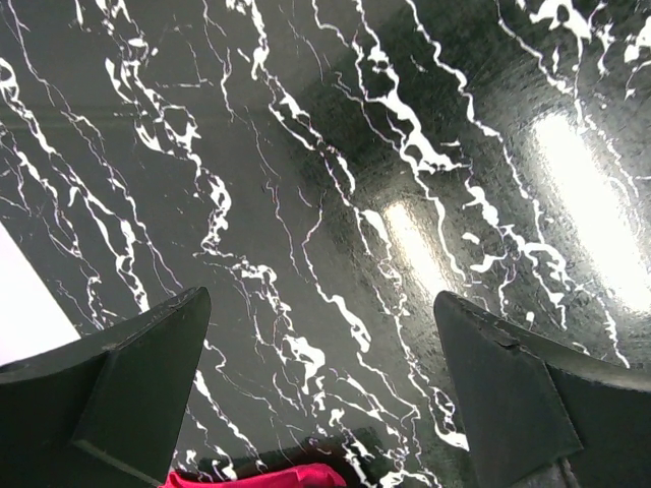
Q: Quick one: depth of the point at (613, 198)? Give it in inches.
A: Approximately 9.1 in.
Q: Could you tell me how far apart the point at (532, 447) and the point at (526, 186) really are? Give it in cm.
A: roughly 20.0 cm
